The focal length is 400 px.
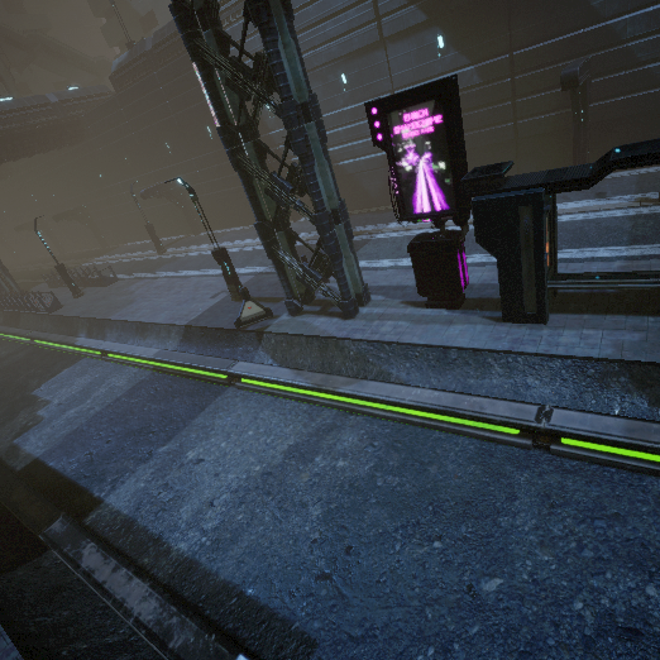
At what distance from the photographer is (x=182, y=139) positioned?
32829 millimetres

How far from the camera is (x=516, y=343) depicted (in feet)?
33.4

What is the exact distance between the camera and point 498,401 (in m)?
9.12

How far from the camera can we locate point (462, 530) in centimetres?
753

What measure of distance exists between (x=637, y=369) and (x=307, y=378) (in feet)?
26.7

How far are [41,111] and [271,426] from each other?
39.4 metres

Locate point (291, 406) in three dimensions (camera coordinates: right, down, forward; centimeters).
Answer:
(-119, 240, 1251)

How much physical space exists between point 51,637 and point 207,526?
10.8 ft

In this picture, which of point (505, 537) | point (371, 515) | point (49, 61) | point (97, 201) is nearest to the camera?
point (505, 537)

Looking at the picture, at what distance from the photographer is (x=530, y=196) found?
9.12m

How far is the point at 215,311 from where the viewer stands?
18.6m

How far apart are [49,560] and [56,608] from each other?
6.22 feet

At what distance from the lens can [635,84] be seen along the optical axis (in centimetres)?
1697

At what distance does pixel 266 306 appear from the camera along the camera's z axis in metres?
17.3

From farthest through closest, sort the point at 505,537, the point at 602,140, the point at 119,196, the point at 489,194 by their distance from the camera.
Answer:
the point at 119,196, the point at 602,140, the point at 489,194, the point at 505,537

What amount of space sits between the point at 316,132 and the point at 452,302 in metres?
6.40

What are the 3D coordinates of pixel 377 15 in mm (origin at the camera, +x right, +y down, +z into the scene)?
(2390, -15655, 20825)

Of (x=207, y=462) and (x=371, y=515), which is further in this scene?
(x=207, y=462)

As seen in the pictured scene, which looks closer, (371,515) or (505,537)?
(505,537)

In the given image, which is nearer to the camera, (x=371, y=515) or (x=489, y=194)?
(x=371, y=515)

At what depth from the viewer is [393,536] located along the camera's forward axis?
308 inches

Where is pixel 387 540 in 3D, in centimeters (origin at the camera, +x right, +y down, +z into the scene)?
(114, 415, 779)

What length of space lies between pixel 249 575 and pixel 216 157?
1204 inches
